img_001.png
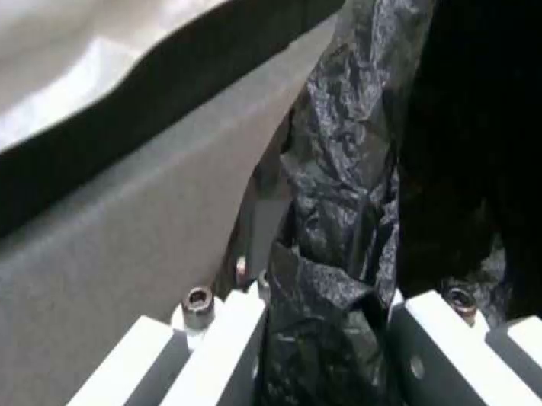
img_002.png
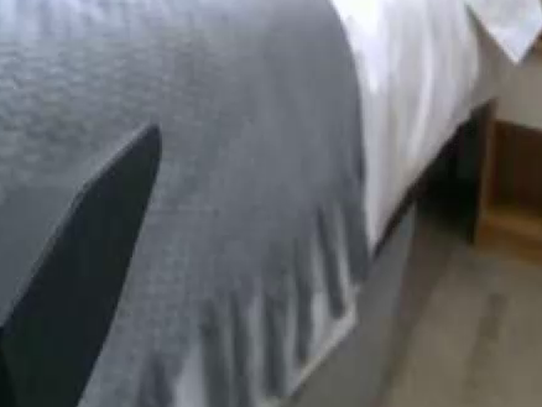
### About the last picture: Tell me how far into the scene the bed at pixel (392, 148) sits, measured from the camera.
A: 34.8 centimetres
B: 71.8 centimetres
B: 71.8 centimetres

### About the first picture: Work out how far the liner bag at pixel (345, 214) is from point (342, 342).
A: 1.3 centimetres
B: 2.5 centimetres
B: 2.5 centimetres

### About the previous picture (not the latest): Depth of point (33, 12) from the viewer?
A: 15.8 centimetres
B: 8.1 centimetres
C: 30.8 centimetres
A: 15.8 centimetres

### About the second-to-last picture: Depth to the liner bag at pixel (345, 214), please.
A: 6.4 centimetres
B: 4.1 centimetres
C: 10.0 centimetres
C: 10.0 centimetres

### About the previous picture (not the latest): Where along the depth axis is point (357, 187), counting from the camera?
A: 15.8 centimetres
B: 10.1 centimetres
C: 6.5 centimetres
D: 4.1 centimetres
B: 10.1 centimetres

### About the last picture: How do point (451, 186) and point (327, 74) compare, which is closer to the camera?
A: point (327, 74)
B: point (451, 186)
A: point (327, 74)

